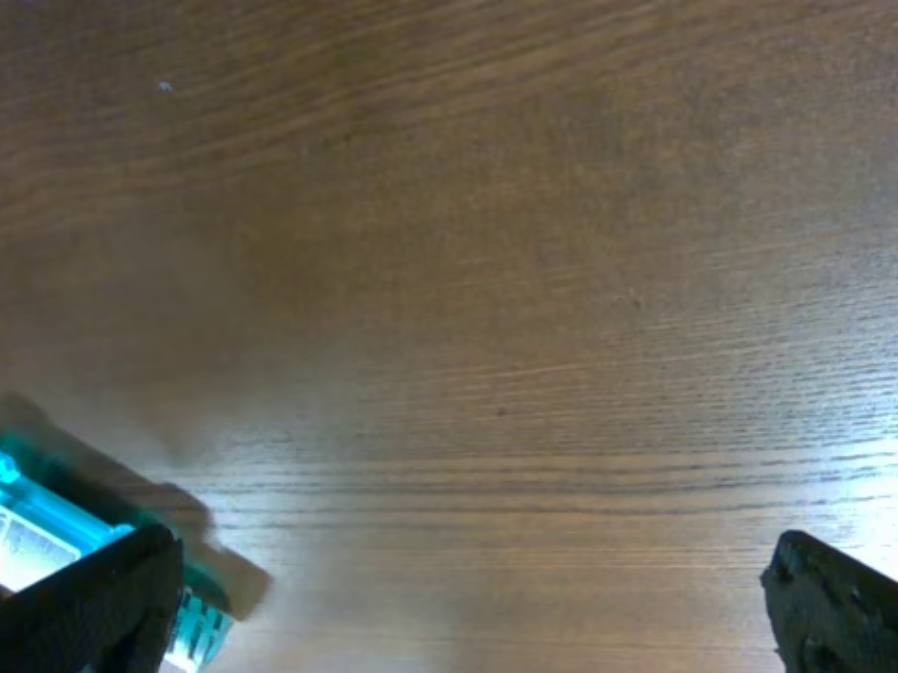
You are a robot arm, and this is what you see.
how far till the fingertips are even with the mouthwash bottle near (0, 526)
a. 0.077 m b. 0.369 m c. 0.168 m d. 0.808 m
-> c
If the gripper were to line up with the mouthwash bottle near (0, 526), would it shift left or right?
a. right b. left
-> b
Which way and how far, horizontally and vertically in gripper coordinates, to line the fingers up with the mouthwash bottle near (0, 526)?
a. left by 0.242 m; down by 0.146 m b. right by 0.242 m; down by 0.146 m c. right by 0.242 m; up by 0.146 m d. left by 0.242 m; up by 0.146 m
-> a
